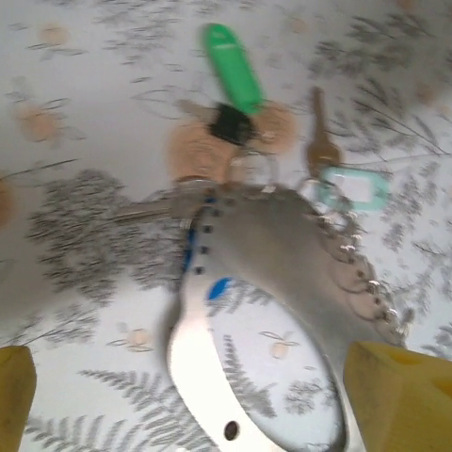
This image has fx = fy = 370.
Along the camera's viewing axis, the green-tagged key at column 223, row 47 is 184 millimetres out.
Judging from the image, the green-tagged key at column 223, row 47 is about 50 millimetres long.
